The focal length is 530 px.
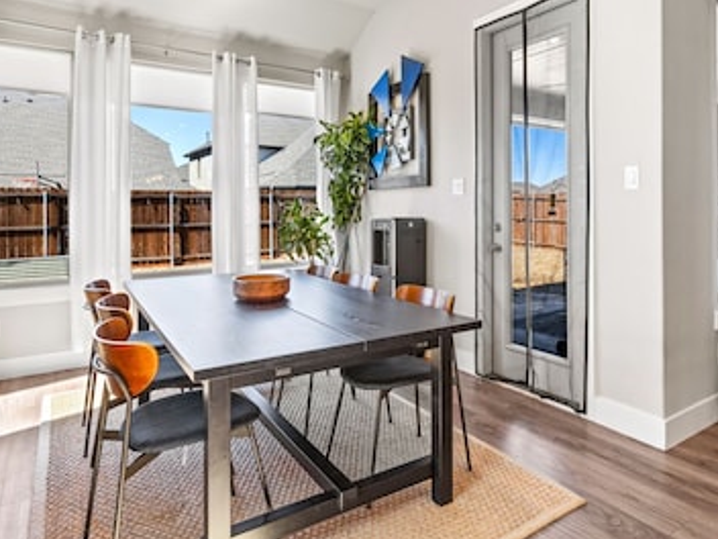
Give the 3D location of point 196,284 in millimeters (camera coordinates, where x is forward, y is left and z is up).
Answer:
(3161, 891, -59)

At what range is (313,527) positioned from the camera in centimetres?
210

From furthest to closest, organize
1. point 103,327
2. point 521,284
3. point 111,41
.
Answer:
point 111,41
point 521,284
point 103,327

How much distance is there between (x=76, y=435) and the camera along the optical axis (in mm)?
3021

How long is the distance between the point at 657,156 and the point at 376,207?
270 centimetres

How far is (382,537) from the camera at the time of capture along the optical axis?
6.53 ft

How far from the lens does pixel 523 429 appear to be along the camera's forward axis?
2801 mm

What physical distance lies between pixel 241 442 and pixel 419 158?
2323mm

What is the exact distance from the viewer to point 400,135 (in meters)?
4.20

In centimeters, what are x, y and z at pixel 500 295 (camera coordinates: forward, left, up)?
(354, -98, -16)

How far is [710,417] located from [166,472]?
2724 millimetres

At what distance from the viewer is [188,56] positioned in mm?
4394

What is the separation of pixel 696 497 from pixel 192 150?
4.19 m

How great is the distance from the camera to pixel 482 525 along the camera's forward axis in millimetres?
2012

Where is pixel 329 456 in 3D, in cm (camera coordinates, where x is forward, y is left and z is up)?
(265, 11, -85)

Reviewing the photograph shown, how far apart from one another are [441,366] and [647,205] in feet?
4.44

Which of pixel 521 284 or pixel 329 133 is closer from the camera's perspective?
pixel 521 284

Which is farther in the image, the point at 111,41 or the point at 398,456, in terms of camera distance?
the point at 111,41

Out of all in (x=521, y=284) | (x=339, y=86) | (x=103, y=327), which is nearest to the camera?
(x=103, y=327)

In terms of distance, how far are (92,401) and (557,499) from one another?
95.0 inches

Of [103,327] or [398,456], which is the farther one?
[398,456]

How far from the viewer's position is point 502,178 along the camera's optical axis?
343 centimetres

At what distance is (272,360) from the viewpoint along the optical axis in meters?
1.66
